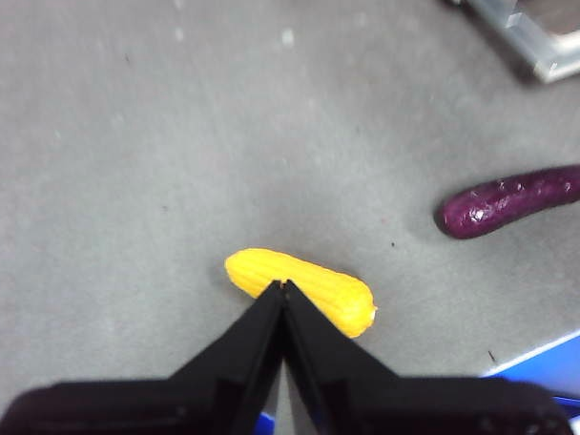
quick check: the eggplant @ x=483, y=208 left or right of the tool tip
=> right
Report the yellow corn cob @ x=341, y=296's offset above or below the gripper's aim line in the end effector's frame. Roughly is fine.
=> 0.11 m down
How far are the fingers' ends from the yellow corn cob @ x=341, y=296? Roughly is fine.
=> 0.23 m
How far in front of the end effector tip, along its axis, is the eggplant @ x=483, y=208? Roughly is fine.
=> 0.23 m
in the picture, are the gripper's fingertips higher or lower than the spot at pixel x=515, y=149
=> lower
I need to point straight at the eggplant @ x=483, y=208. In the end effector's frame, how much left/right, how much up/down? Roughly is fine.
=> 0.17 m right and 0.06 m down
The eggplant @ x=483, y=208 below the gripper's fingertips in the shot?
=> no
